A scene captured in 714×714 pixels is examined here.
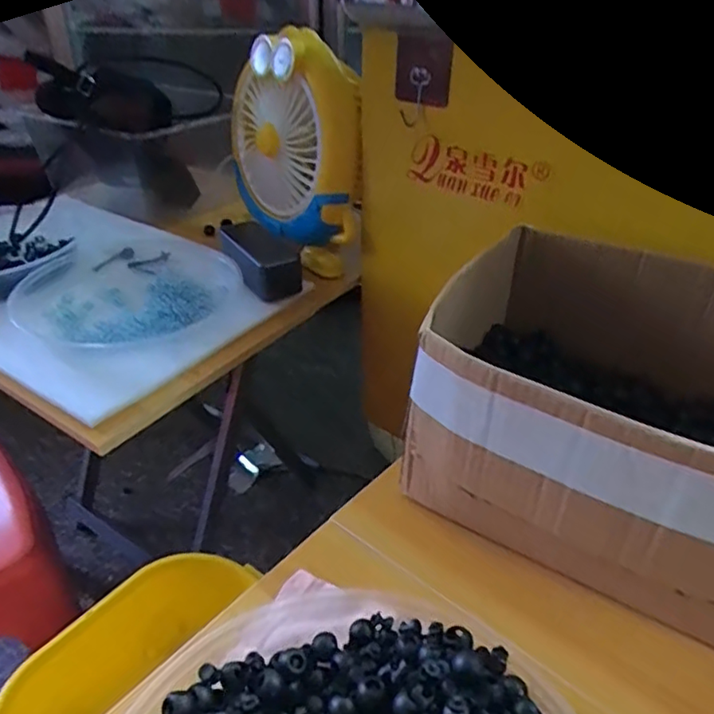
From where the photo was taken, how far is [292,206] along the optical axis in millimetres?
729

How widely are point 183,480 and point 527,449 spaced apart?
98.9 centimetres

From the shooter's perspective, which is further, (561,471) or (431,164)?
(431,164)

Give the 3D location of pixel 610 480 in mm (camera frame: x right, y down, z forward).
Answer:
(136, 66, 317)

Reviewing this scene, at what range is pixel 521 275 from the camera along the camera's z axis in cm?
52.7

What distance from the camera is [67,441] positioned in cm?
122.4

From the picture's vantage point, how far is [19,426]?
4.030ft

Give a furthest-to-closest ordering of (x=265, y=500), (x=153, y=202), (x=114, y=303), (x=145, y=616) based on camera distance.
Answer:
1. (x=265, y=500)
2. (x=153, y=202)
3. (x=114, y=303)
4. (x=145, y=616)

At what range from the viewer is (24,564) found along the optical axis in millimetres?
646

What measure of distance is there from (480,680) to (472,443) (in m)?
0.131

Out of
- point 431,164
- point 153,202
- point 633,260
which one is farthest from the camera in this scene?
point 153,202

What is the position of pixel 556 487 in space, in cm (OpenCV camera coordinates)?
(11.6, 7.6, 34.2)

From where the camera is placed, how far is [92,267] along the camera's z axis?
74.1 cm

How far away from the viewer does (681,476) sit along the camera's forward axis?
290 mm

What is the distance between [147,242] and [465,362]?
56.6 centimetres

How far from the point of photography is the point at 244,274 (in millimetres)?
661

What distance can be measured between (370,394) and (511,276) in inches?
12.49

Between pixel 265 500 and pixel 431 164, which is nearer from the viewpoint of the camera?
pixel 431 164

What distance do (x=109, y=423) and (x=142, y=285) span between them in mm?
234

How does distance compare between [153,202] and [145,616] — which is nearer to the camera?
[145,616]

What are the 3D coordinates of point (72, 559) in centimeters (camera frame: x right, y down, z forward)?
(-50.6, 36.0, 105.1)

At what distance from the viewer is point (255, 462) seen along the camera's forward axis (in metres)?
1.219

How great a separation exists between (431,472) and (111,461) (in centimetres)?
91.3
